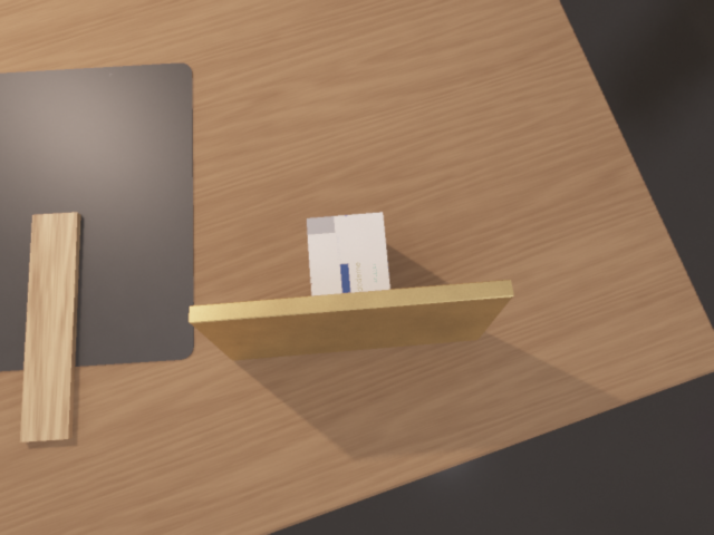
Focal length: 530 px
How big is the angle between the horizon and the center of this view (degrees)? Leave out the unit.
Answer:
79
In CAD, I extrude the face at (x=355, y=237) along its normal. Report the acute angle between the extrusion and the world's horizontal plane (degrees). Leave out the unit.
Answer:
90
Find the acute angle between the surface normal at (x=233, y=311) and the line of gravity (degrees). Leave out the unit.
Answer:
11
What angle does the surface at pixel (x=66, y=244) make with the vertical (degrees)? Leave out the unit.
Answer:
90
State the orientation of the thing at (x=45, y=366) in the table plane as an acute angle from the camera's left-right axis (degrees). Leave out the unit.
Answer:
86
